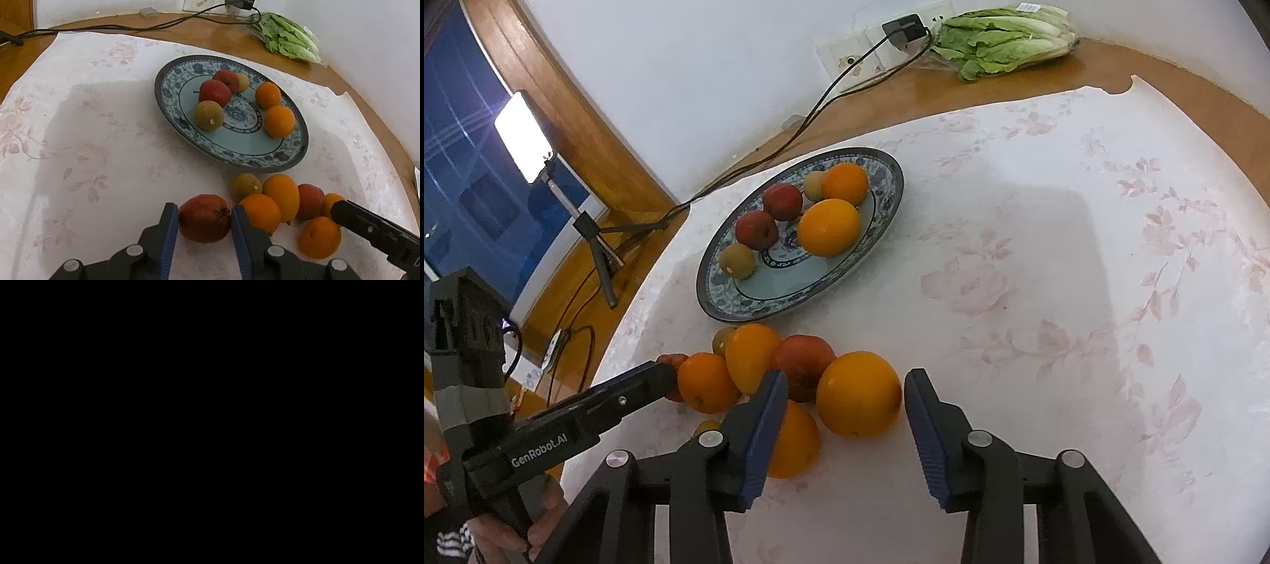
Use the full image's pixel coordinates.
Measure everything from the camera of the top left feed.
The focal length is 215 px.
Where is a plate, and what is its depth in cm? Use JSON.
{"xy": [295, 158], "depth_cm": 19.3}
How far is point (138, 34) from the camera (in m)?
0.296
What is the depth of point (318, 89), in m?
0.360
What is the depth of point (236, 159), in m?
0.177
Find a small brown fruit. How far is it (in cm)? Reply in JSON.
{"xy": [245, 186], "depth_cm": 15.1}
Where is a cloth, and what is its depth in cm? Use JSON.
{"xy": [72, 161], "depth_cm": 13.8}
